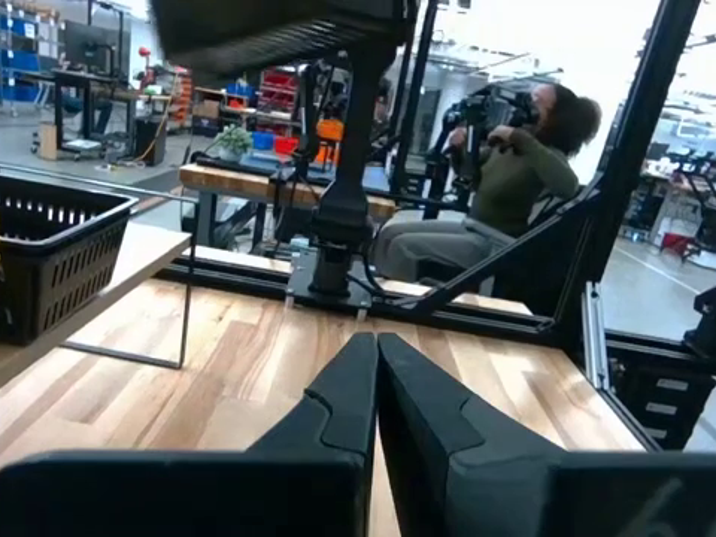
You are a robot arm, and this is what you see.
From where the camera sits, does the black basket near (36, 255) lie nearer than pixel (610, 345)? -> yes
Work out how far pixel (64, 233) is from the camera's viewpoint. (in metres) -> 0.238 meters, roughly.
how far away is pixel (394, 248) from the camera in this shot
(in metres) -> I'd say 2.071 meters.
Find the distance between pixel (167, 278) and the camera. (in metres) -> 0.728 meters.
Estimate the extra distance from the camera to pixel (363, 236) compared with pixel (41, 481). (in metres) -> Estimated 0.665 meters.
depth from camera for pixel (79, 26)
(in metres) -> Roughly 4.760 meters from the viewpoint.
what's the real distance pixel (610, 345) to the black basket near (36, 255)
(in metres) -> About 0.761 meters.
